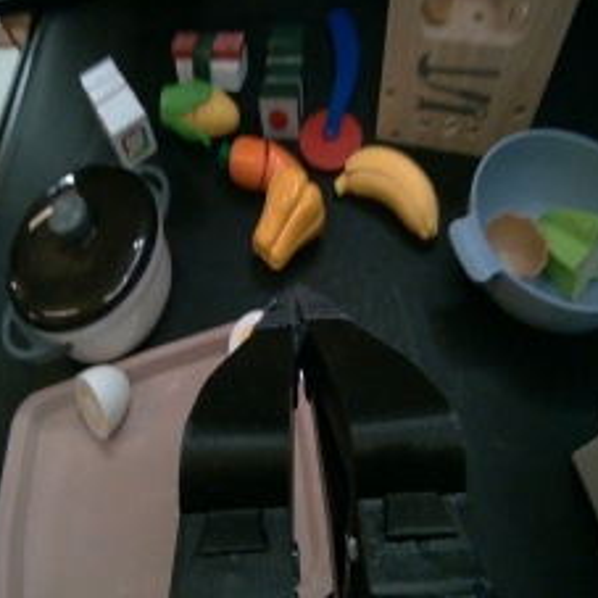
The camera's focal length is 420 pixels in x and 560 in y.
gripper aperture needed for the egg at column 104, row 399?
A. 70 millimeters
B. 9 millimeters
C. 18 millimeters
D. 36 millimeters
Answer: D. 36 millimeters
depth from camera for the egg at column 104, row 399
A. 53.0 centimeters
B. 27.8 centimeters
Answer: B. 27.8 centimeters
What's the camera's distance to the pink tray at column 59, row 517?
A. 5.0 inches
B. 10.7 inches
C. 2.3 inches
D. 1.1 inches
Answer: B. 10.7 inches
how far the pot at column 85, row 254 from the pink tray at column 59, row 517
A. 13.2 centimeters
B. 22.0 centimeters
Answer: A. 13.2 centimeters
